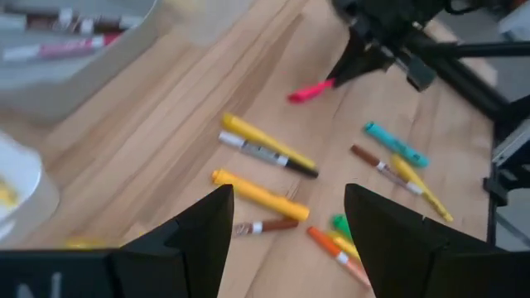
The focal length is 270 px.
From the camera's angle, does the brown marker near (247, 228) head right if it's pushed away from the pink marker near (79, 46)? yes
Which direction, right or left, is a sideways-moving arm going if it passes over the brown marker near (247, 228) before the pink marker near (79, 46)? left
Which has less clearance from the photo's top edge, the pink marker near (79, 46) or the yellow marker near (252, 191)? the pink marker
